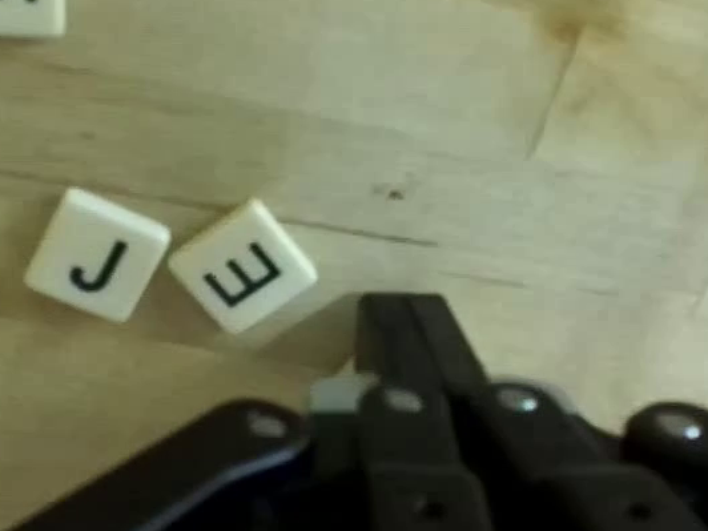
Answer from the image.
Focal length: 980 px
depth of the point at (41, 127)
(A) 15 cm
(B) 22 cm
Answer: A
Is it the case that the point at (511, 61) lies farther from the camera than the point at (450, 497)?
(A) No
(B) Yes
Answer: B
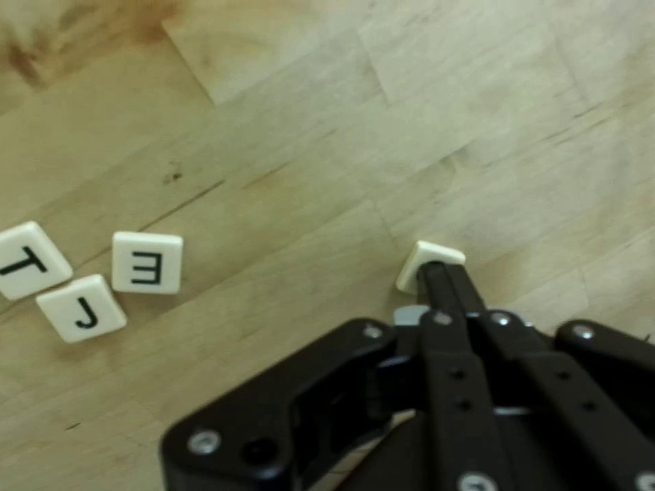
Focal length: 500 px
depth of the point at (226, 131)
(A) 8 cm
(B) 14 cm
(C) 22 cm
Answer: B
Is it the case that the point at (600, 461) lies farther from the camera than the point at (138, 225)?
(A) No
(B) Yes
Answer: A
